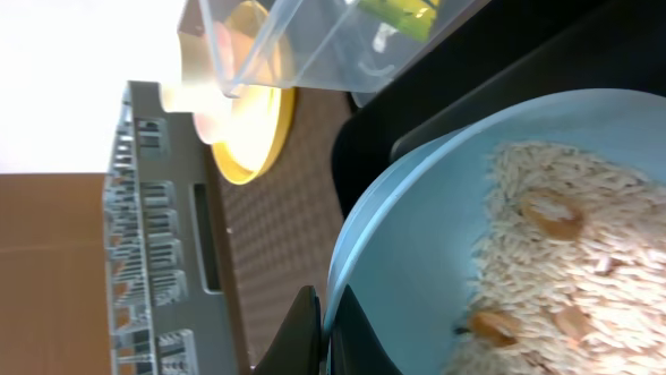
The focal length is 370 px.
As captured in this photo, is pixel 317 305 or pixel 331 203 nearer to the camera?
pixel 317 305

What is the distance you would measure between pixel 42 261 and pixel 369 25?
1105 millimetres

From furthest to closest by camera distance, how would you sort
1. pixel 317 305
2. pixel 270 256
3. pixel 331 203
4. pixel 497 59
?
pixel 270 256 → pixel 331 203 → pixel 497 59 → pixel 317 305

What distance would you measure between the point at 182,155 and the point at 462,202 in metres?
0.440

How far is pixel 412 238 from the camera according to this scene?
13.2cm

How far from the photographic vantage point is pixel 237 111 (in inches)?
13.02

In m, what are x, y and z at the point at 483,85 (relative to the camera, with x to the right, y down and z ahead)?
(0.074, -0.051, 0.184)

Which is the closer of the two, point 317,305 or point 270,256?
point 317,305

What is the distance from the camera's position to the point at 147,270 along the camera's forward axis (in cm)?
42.3

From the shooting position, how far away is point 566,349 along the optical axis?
0.134m

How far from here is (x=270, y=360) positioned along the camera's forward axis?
0.213 feet

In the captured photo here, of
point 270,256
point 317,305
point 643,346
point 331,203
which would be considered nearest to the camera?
point 317,305

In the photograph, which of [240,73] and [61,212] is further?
[61,212]

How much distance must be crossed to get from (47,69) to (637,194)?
2.869ft

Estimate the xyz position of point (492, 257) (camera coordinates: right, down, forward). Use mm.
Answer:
(61, 27, 144)

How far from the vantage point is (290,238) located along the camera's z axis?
0.341 meters

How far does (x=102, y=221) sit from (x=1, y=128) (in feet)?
1.122

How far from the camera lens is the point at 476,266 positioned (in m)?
0.145

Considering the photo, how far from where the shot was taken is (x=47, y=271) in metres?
0.924

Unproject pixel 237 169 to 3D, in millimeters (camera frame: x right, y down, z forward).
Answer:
(-108, -20, 408)

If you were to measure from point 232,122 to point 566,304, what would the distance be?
0.293m

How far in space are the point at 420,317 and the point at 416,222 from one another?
38 millimetres

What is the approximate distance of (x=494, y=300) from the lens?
144 mm
